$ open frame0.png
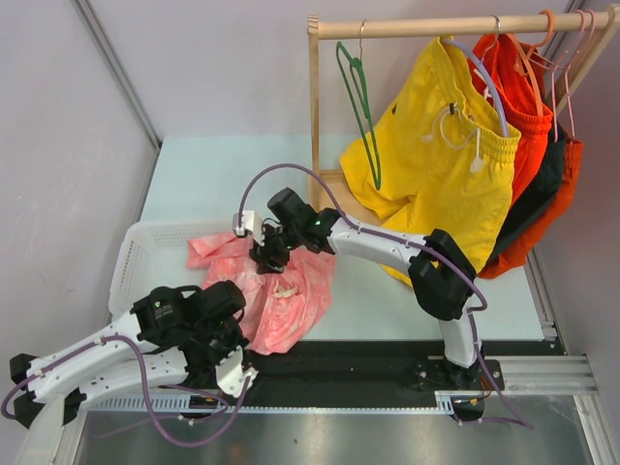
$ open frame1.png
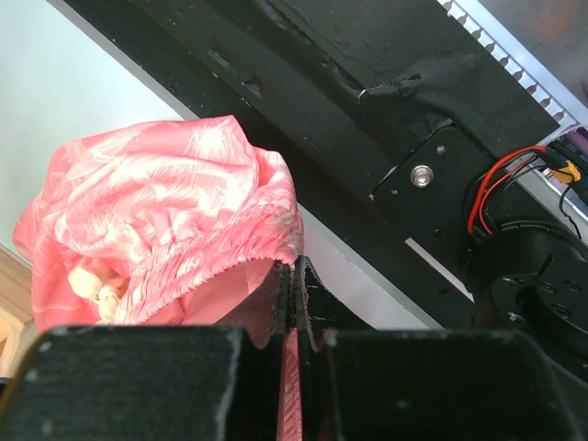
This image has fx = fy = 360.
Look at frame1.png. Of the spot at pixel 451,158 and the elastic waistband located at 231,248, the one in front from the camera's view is the elastic waistband located at 231,248.
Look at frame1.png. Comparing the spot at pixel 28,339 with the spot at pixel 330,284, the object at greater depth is the spot at pixel 28,339.
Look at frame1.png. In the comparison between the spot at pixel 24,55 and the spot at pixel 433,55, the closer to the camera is the spot at pixel 433,55.
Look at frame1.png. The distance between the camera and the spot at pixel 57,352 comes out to 0.033 meters.
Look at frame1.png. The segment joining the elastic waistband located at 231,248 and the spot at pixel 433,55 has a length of 0.155 meters.
